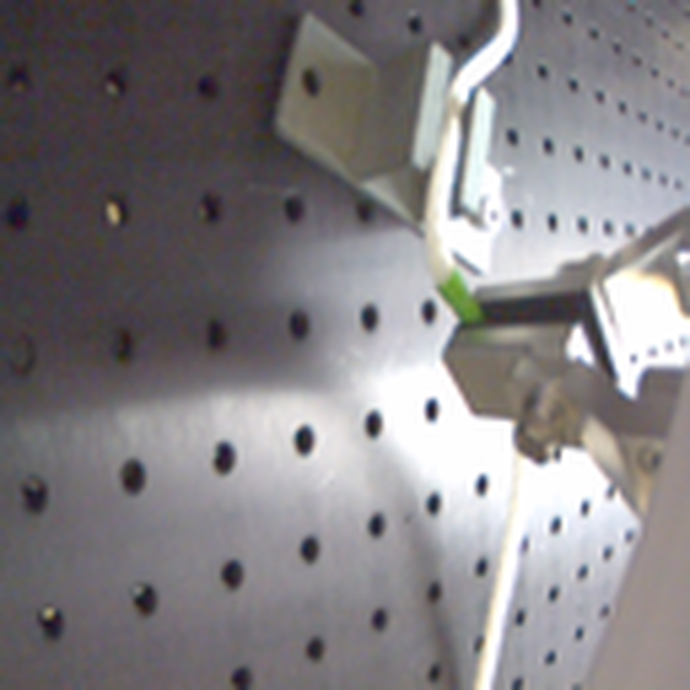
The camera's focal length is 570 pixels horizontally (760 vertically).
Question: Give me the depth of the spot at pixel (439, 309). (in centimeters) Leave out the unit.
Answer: 18.8

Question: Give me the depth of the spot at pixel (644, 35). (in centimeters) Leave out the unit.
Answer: 27.6

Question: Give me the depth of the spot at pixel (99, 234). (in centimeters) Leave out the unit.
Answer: 12.5

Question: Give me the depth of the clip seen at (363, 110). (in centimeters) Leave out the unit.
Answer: 16.2

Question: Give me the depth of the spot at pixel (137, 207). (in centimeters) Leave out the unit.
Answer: 13.0

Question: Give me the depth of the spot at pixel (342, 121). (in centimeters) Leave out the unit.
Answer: 15.8

